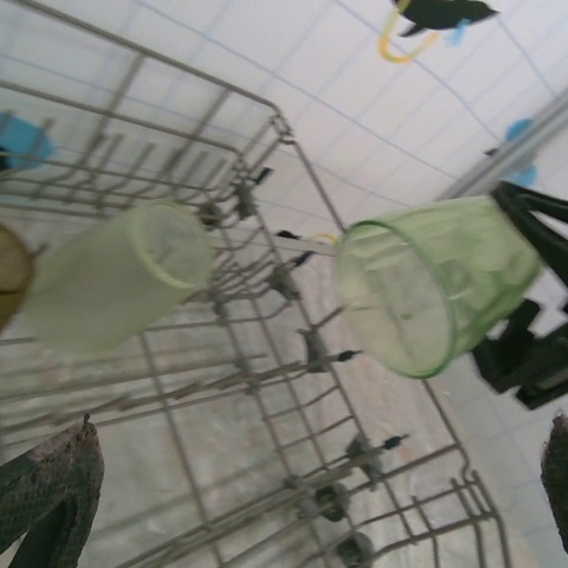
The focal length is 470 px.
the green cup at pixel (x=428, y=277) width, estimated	9.6 cm
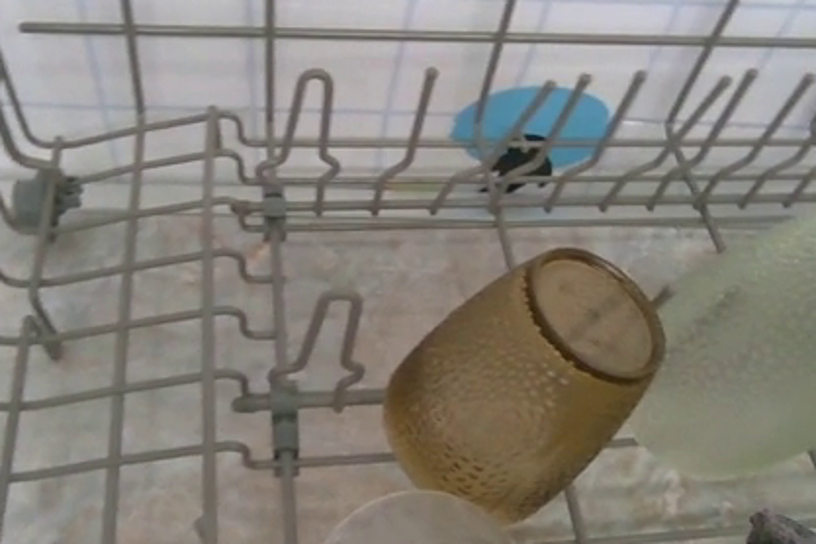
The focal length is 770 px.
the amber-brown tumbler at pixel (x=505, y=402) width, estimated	6.4 cm
